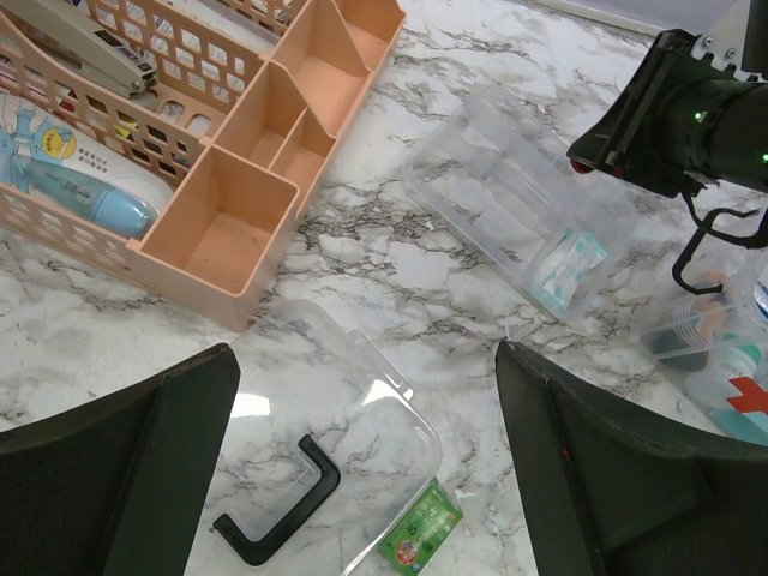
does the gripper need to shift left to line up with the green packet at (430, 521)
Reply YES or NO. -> NO
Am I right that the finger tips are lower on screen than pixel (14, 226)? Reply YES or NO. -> YES.
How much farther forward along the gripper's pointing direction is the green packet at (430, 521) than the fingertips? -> 0.5 cm.
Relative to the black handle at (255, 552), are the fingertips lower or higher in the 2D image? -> In the 2D image, the fingertips appear higher than the black handle at (255, 552).
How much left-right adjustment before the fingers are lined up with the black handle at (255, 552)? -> About 7.5 cm to the left.
